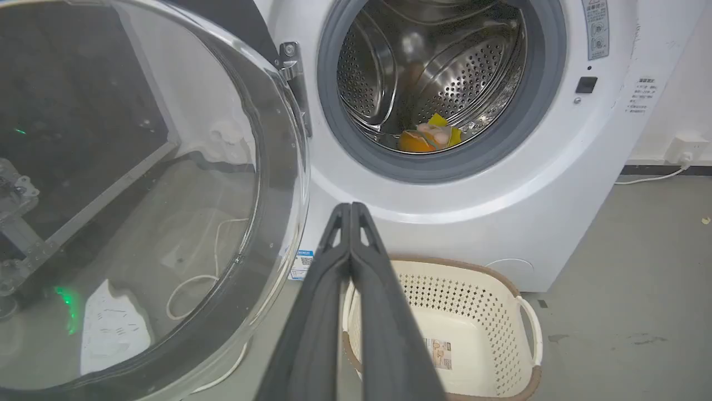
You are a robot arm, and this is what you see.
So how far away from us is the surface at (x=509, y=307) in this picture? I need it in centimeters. 48.5 cm.
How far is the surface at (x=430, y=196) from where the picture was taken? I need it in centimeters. 49.8 cm.
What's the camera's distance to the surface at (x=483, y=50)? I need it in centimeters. 63.1 cm.
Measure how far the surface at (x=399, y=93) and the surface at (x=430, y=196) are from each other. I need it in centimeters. 40.2 cm.
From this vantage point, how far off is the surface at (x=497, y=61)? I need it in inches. 24.8 in.
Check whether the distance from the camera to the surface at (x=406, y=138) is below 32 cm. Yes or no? No.
